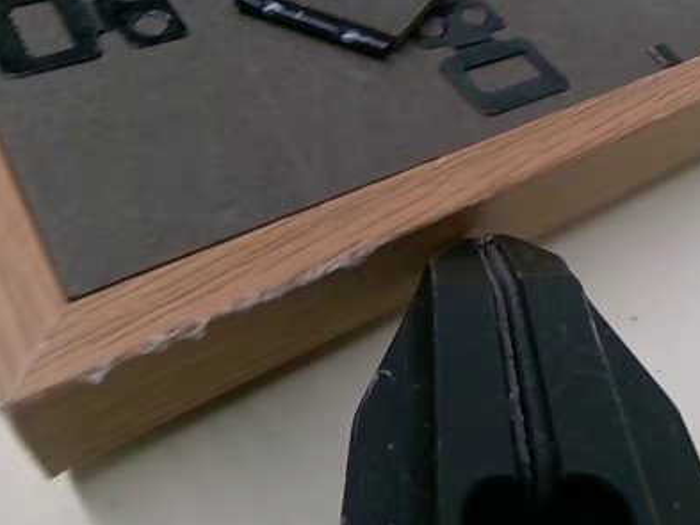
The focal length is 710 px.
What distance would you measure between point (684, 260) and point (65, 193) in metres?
0.106

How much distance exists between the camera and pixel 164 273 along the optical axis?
0.281 ft

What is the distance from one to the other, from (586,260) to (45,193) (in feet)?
0.293

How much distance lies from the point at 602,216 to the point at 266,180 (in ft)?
0.233

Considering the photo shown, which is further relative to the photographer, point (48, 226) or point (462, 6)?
point (462, 6)

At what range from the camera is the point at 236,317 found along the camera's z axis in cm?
8.5

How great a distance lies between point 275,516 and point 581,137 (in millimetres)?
71

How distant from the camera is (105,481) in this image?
3.81 inches

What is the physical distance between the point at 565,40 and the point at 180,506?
0.100 metres

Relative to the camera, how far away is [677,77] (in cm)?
11.8

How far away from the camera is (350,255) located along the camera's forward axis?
89mm

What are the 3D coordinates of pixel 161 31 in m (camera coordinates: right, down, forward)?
(-0.031, -0.038, 0.114)

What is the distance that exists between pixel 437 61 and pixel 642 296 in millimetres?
55

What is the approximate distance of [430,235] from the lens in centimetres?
9.6

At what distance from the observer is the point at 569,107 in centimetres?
11.1

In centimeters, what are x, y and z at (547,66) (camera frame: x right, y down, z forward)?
(3.5, -3.5, 11.9)

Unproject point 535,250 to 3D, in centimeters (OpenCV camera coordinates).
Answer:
(2.5, -0.2, 9.2)

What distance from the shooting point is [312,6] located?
0.120 meters

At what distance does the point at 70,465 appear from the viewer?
0.304 feet

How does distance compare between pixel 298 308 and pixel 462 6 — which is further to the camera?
pixel 462 6

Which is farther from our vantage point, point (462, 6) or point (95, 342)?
point (462, 6)
